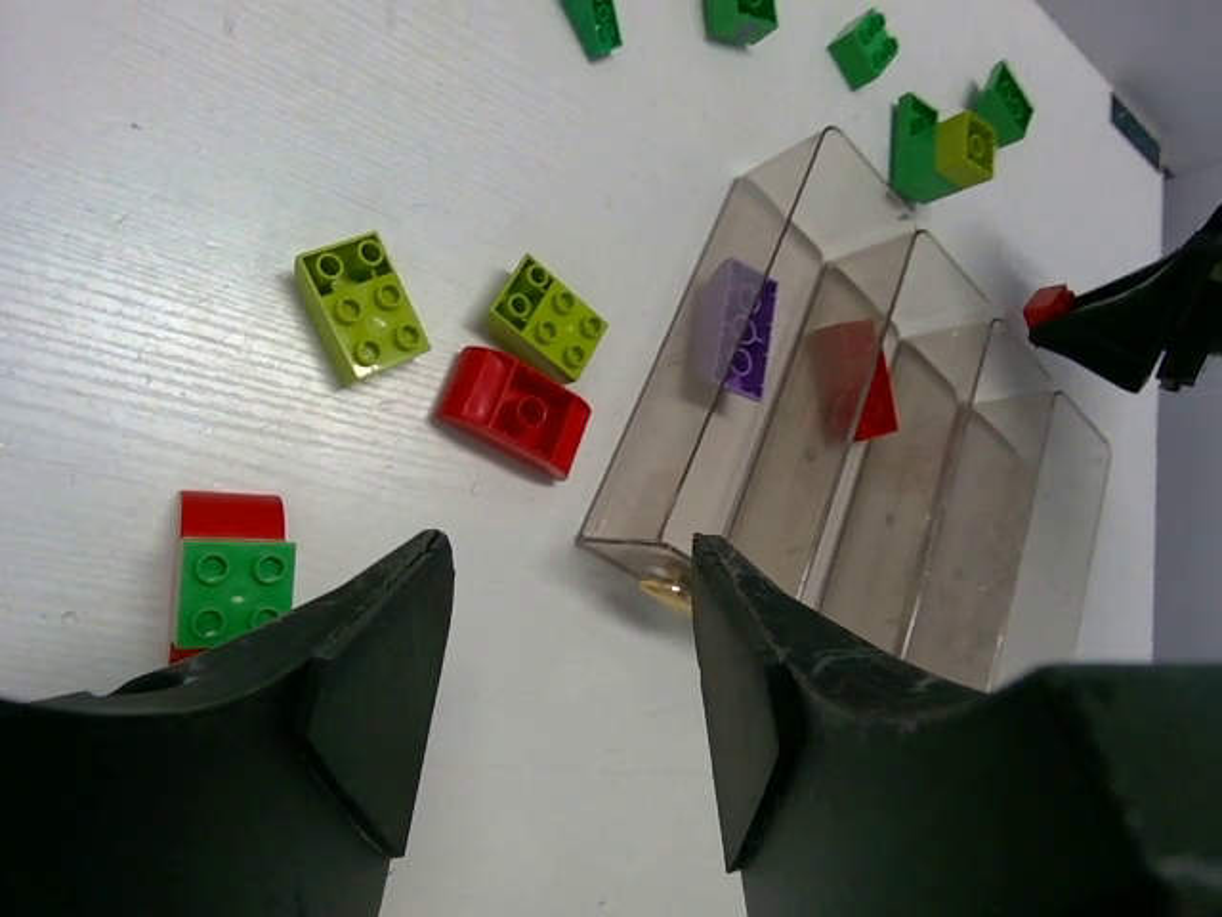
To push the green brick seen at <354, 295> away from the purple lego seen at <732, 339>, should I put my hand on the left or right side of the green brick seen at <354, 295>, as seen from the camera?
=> right
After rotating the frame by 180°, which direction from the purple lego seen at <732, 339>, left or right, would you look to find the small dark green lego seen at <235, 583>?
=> right
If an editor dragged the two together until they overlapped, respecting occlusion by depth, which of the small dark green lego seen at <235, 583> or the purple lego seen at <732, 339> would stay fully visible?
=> the small dark green lego
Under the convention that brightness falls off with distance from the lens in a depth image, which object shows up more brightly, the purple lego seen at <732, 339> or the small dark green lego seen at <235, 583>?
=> the small dark green lego
